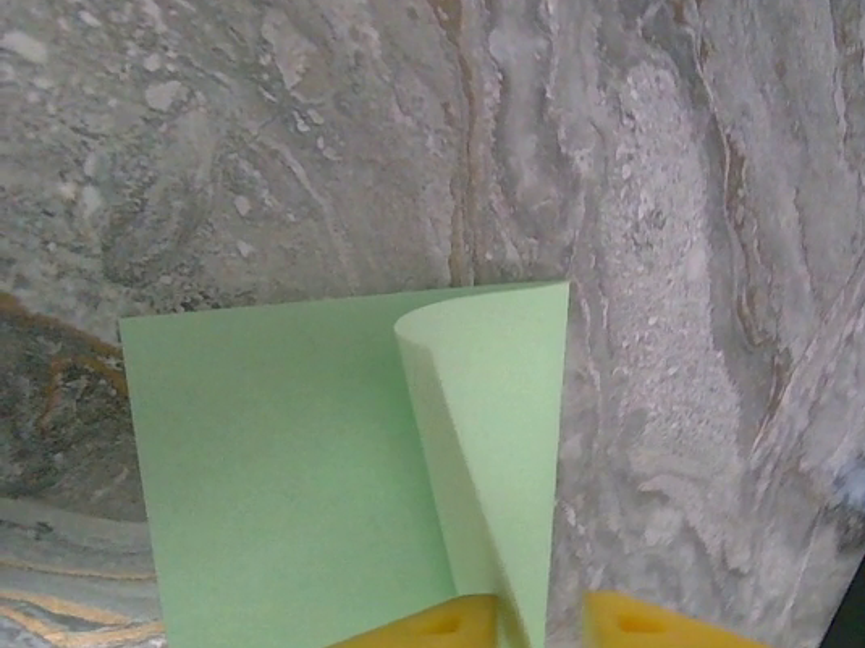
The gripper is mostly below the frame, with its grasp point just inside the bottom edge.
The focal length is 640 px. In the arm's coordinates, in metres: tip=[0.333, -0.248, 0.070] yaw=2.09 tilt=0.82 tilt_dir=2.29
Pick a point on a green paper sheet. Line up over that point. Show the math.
Green paper sheet: pixel (350, 454)
Where the gripper would land: (352, 510)
Error right in the picture ≈ 0.000 m
Error up in the picture ≈ 0.012 m
Picture right, in the arm's axes = (cos(yaw), sin(yaw)) = (cos(2.09), sin(2.09)) = (-0.496, 0.868)
Picture up, in the arm's axes = (-sin(yaw), cos(yaw)) = (-0.868, -0.496)
Move = error right · picture right + error up · picture up = 0.000 · (-0.496, 0.868) + 0.012 · (-0.868, -0.496) = (-0.010, -0.006) m
Goal = tip + move = (0.333, -0.248) + (-0.010, -0.006) = (0.323, -0.254) m
Length of the move = √((-0.010)² + (-0.006)²) = 0.012 m
Lined up already (within 0.02 m)? 0.012 < 0.02, so yes
